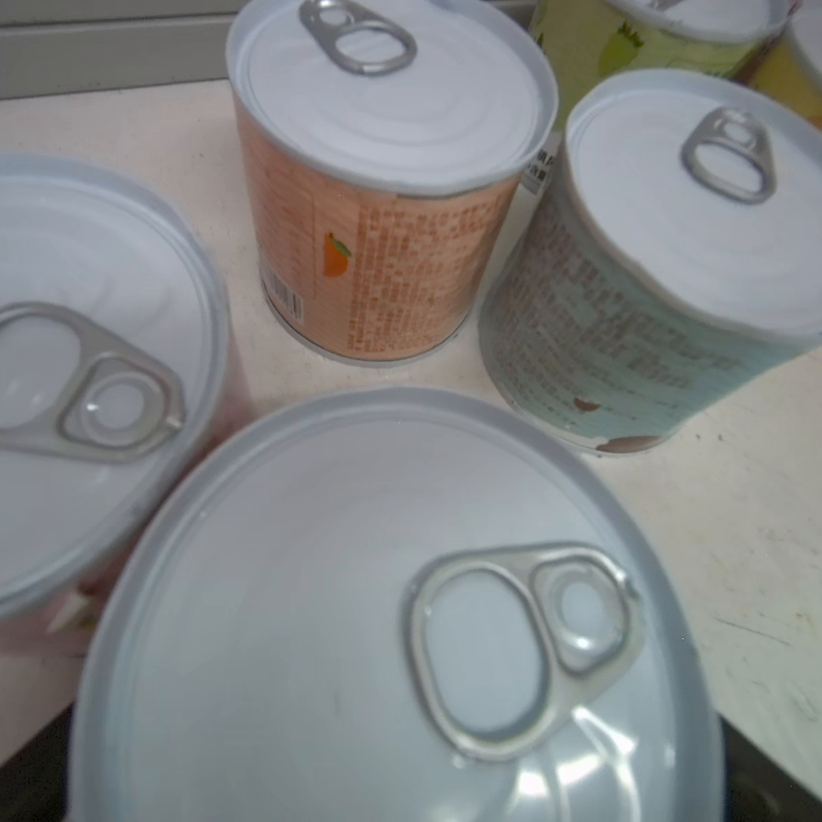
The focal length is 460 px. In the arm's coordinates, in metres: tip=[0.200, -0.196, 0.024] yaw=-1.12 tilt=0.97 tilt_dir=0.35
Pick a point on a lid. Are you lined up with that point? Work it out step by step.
Lid: pixel (394, 635)
Spot straight below the gripper: (379, 669)
Error right in the image ≈ -0.005 m, after correcting for the viewing angle (in raw pixels, the point is right of the landing spot)
Error up in the image ≈ 0.004 m
Image right, in the arm's axes = (cos(yaw), sin(yaw)) = (cos(-1.12), sin(-1.12)) = (0.436, -0.900)
Image up, in the arm's axes = (-sin(yaw), cos(yaw)) = (0.900, 0.436)
Move = error right · image right + error up · image up = -0.005 · (0.436, -0.900) + 0.004 · (0.900, 0.436) = (0.001, 0.006) m
Target = tip + move = (0.200, -0.196) + (0.001, 0.006) = (0.201, -0.190) m
Distance to move = √(0.001² + 0.006²) = 0.006 m
Lined up (within 0.02 m)? 0.006 < 0.02, so yes
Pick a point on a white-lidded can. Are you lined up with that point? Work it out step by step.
White-lidded can: pixel (710, 255)
Spot straight below the gripper: (379, 669)
Error right in the image ≈ 0.062 m
Error up in the image ≈ 0.070 m
Image right, in the arm's axes = (cos(yaw), sin(yaw)) = (cos(-1.12), sin(-1.12)) = (0.436, -0.900)
Image up, in the arm's axes = (-sin(yaw), cos(yaw)) = (0.900, 0.436)
Move = error right · image right + error up · image up = 0.062 · (0.436, -0.900) + 0.070 · (0.900, 0.436) = (0.090, -0.025) m
Target = tip + move = (0.200, -0.196) + (0.090, -0.025) = (0.290, -0.221) m
Distance to move = √(0.090² + (-0.025)²) = 0.093 m
Lined up (within 0.02 m)? 0.093 ≥ 0.02, so no
